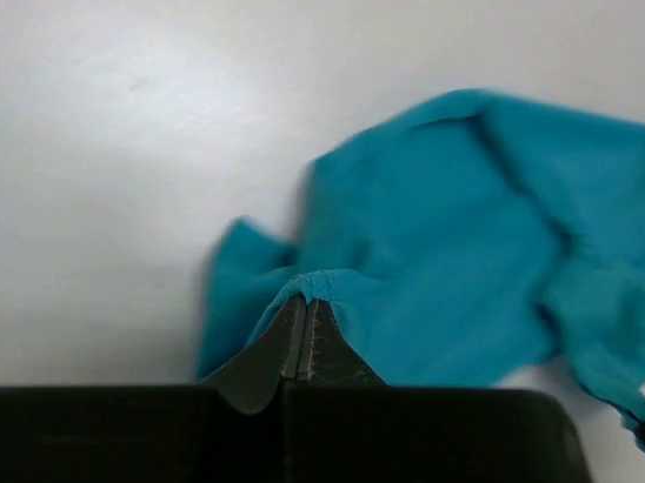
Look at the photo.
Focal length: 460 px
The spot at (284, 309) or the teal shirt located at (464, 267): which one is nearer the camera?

the spot at (284, 309)

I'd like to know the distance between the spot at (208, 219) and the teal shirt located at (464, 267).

14.1 centimeters

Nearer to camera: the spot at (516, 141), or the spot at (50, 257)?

the spot at (50, 257)

